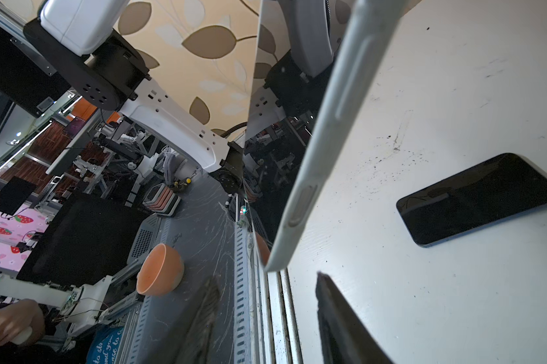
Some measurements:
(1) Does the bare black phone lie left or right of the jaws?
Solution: right
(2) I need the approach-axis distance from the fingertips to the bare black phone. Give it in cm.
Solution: 16.3 cm
